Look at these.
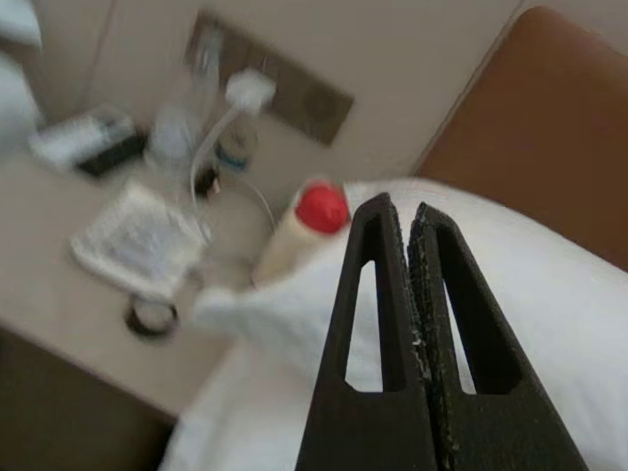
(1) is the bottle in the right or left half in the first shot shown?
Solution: Left.
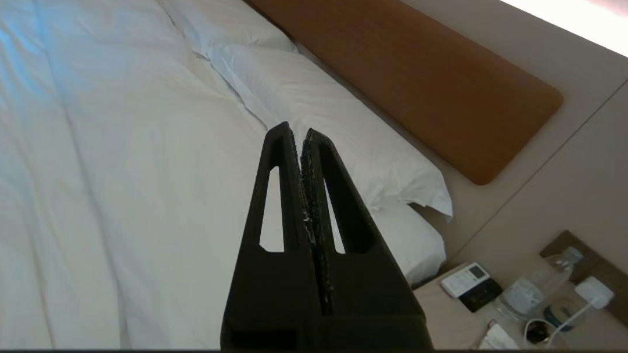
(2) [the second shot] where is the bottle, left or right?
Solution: Right.
